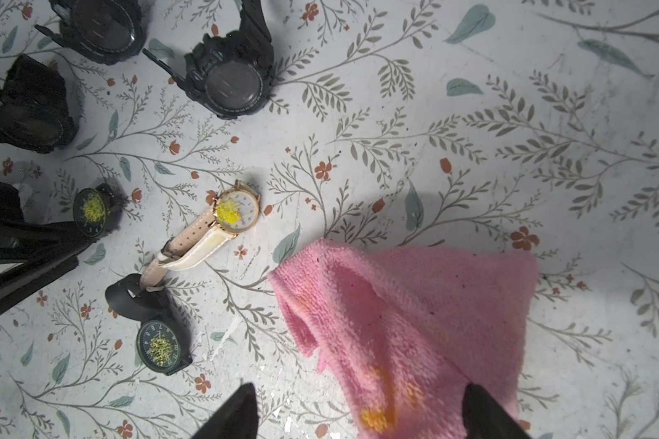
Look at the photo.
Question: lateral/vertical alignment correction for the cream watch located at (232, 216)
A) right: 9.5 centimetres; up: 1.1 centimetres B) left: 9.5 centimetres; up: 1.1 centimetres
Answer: B)

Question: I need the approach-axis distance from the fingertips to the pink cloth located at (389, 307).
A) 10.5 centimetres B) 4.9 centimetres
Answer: B)

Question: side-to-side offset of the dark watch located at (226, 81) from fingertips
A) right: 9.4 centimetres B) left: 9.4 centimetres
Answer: B)

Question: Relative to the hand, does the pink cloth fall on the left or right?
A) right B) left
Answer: A)

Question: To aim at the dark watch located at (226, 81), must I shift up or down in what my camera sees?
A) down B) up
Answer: B)

